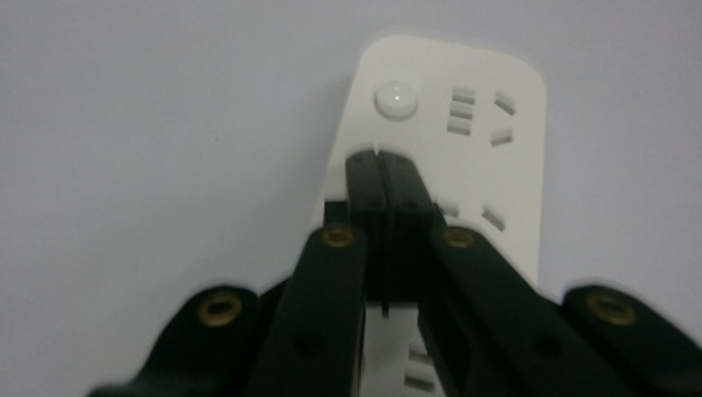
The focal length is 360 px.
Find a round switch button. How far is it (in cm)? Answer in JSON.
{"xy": [396, 98], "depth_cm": 12.6}
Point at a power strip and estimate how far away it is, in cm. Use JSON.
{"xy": [487, 166], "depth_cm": 11.7}
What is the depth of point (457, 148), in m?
0.120
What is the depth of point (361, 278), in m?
0.065
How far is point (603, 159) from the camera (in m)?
0.151
